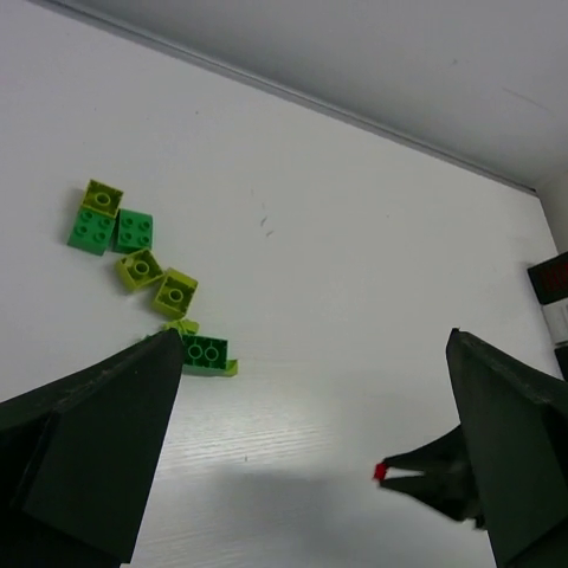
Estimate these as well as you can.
<question>If the camera wanted to lean toward the narrow dark green lego at pixel column 90, row 233, which way would it lean, right or left?</question>
<answer>left</answer>
<question>If you read the photo like a line of Hebrew text, does the narrow dark green lego at pixel column 90, row 233 come after or before the middle?</question>
<answer>after</answer>
<question>Suppose the image is mirrored so that its top and bottom trade places. Is the lime brick at pixel column 137, row 269 then on the left or right side?</question>
<answer>left</answer>
